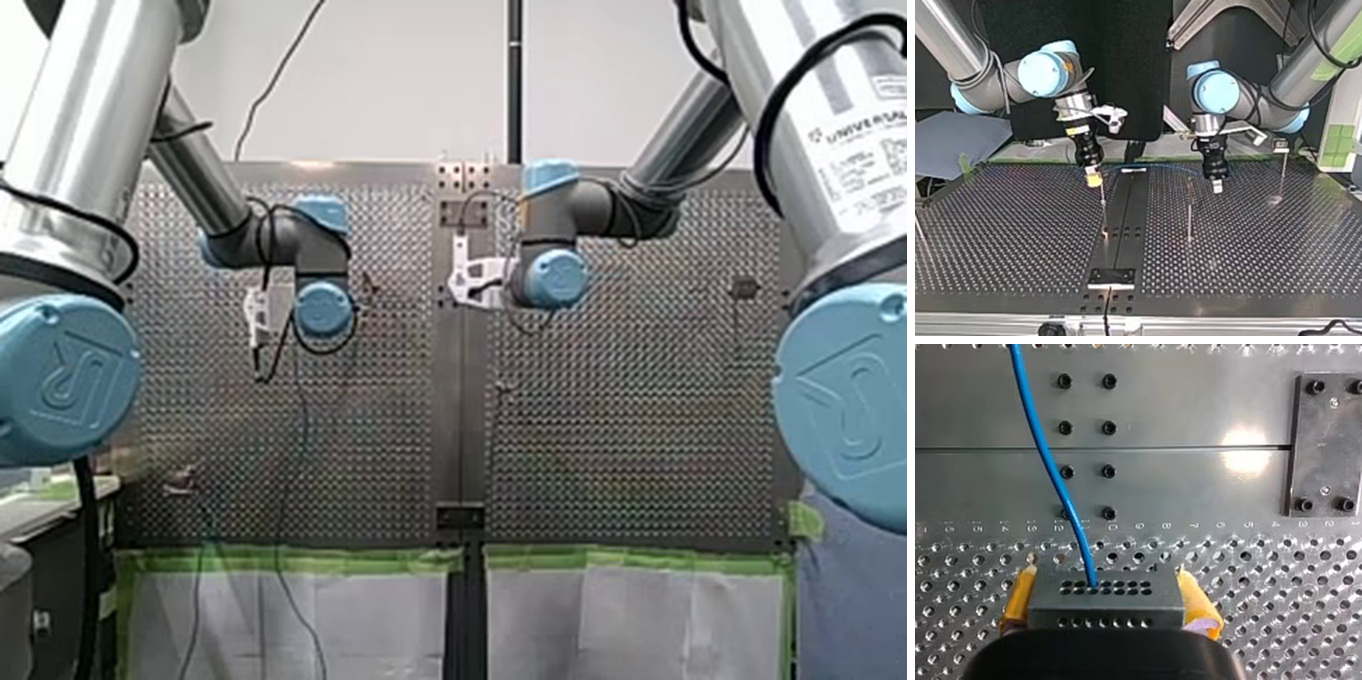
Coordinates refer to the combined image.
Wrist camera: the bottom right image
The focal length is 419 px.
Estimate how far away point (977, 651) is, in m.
0.329
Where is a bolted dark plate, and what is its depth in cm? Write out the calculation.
Pixel: (1327, 445)
Opposite edges: (1320, 516), (1334, 373)
Apparent size = √((1334 - 1320)² + (516 - 373)²) = 144 px
Physical size ≈ 9.9 cm
Depth = focal length · physical size / apparent size = 419 · 9.9 / 144 = 28.8 cm
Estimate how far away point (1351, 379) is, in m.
0.285
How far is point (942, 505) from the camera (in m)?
0.305
